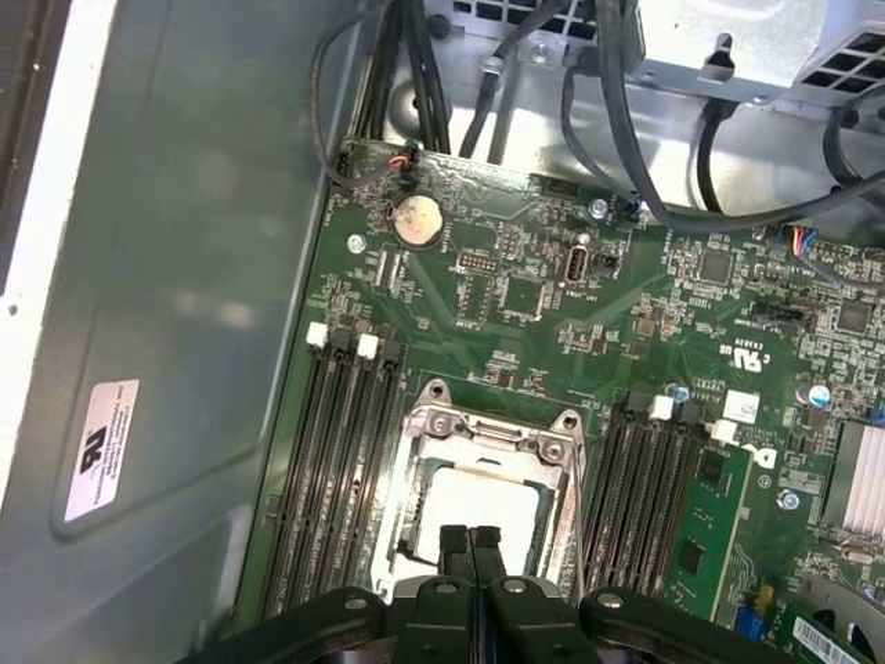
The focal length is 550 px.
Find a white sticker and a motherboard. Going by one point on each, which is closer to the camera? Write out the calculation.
White sticker: pixel (112, 401), depth ≈ 12.1 cm
Motherboard: pixel (530, 360), depth ≈ 22.5 cm
Compare the depths: 12.1 < 22.5
Closer: white sticker
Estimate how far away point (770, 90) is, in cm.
14.6
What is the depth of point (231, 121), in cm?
14.5
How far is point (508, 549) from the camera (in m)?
0.216
